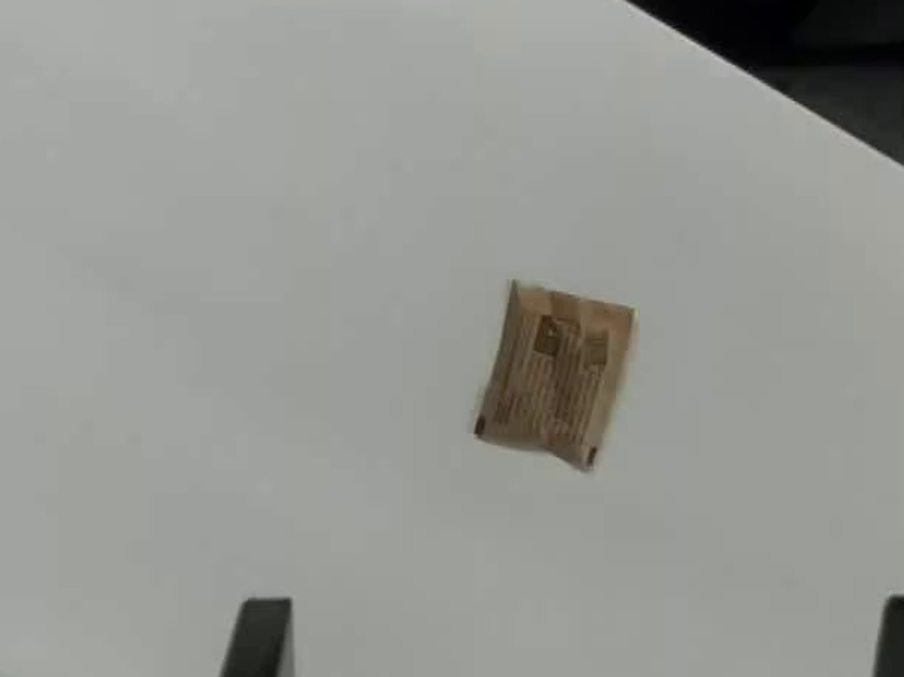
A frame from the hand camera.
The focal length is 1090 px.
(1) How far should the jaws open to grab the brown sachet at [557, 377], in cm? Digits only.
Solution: 4.9
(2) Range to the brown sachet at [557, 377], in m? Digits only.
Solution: 0.422
